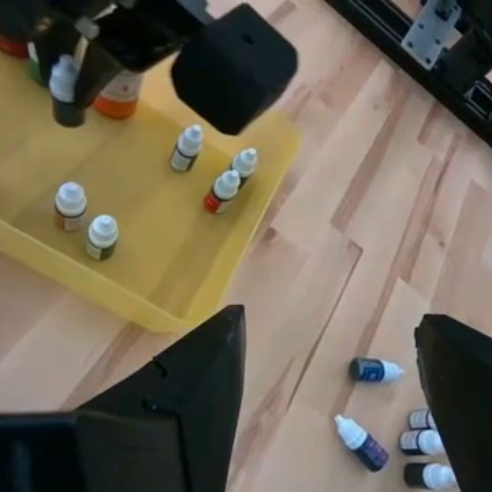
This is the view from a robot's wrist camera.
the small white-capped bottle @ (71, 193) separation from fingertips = 22.7 cm.
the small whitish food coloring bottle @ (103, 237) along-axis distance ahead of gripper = 16.6 cm.
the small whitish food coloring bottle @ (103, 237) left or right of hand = Left.
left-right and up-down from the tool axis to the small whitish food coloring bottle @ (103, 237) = Left by 13.2 cm / down by 3.2 cm.
